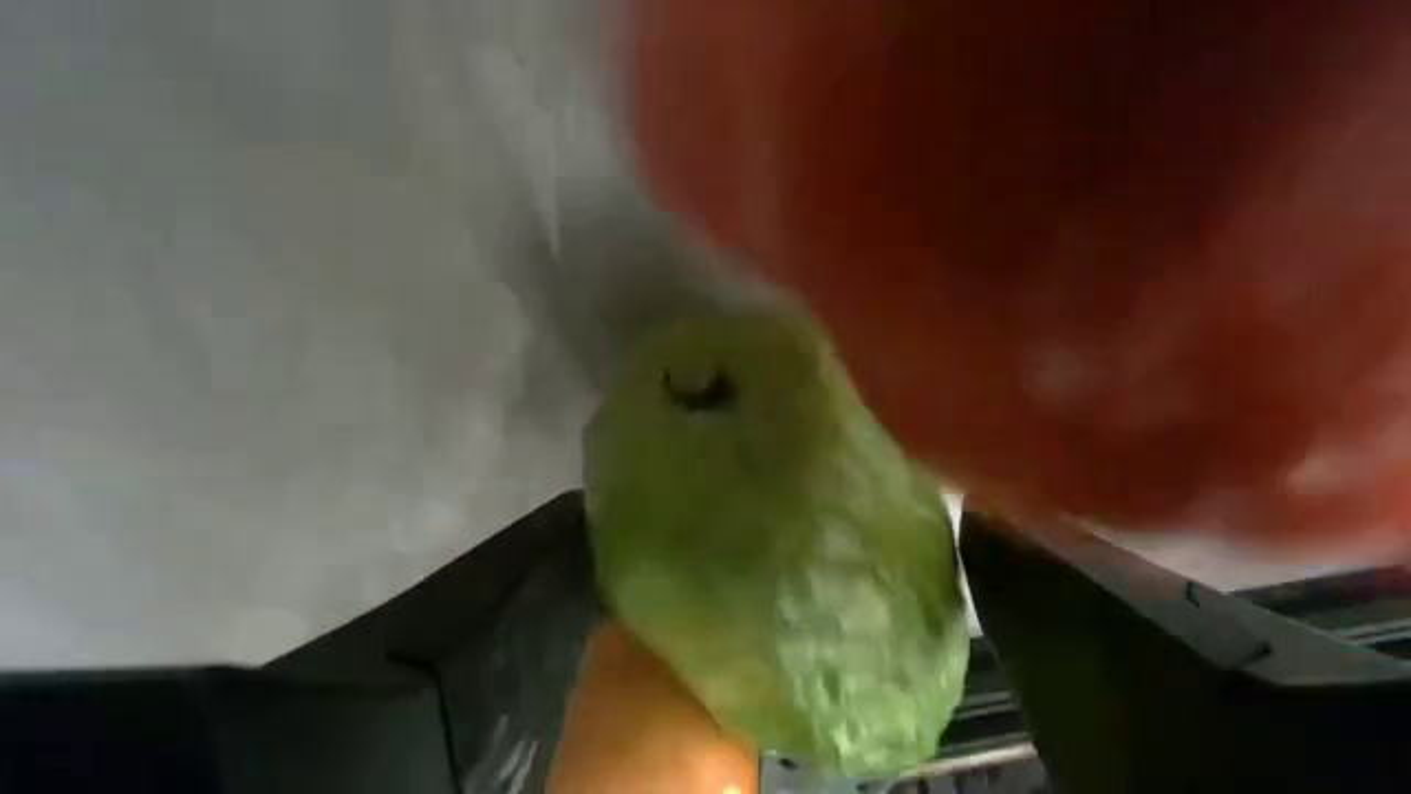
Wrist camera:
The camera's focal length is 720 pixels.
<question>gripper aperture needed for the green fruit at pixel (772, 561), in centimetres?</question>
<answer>4.3</answer>
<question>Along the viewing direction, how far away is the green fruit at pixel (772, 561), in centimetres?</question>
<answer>8.7</answer>
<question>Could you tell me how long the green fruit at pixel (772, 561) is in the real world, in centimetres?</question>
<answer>7.1</answer>
